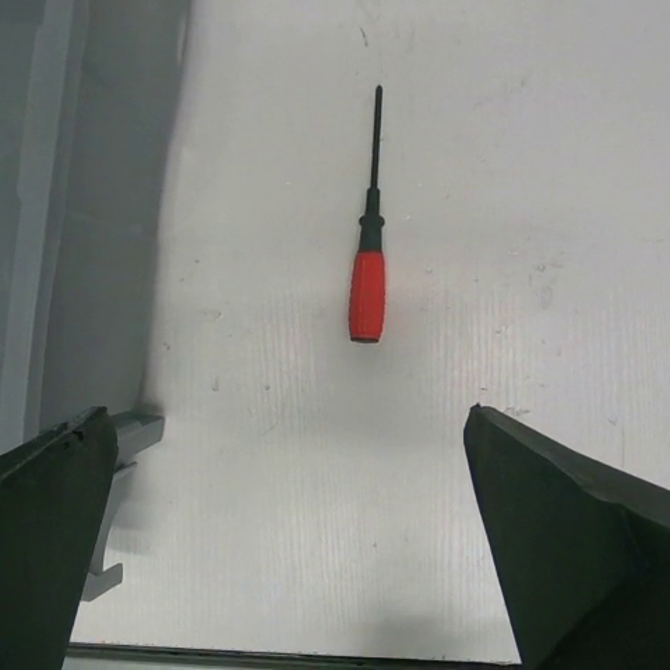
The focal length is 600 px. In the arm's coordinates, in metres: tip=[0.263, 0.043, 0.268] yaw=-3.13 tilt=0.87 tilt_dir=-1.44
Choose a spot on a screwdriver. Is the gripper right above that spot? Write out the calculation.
Screwdriver: pixel (367, 286)
Going straight down, the gripper lands at: (348, 359)
Gap right in the picture ≈ 0.014 m
Gap up in the picture ≈ 0.047 m
Picture right, in the arm's axes = (cos(yaw), sin(yaw)) = (cos(-3.13), sin(-3.13)) = (-1.000, -0.012)
Picture up, in the arm's axes = (-sin(yaw), cos(yaw)) = (0.012, -1.000)
Move = gap right · picture right + gap up · picture up = 0.014 · (-1.000, -0.012) + 0.047 · (0.012, -1.000) = (-0.013, -0.047) m
Target = tip + move = (0.263, 0.043) + (-0.013, -0.047) = (0.250, -0.004) m
Length of the move = √((-0.013)² + (-0.047)²) = 0.049 m
Lined up (within 0.02 m)? 0.049 ≥ 0.02, so no
